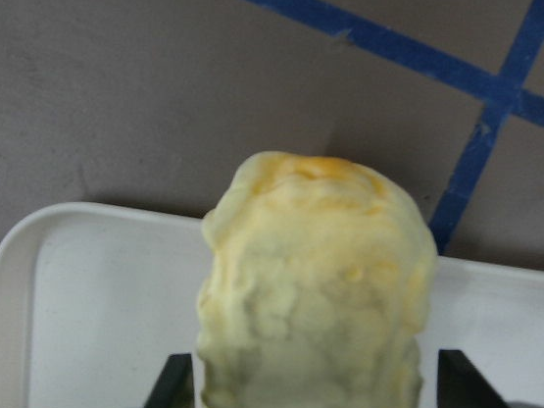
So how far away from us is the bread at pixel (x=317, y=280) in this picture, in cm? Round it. I'd say 12 cm.
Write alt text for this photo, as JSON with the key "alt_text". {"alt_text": "A lumpy pale yellow object held up close to the camera above a white tray on a grey surface marked with tape"}
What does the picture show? A blurry, lumpy pale yellow item that looks like food is close to the camera, between dark gripper fingers, above a white tray on a grey surface.
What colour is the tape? Dark blue
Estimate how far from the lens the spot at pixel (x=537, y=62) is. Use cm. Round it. Approximately 16 cm.
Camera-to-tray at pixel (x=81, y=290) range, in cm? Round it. 18 cm from the camera.
